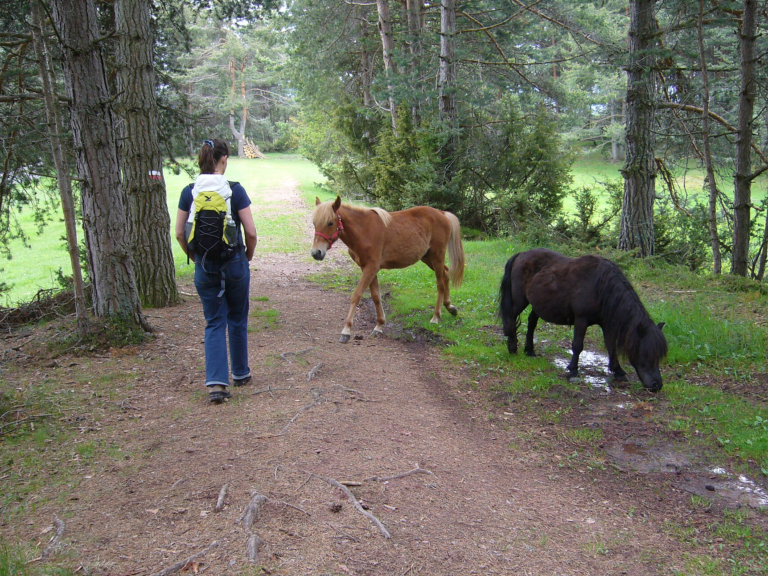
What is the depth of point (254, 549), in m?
3.486
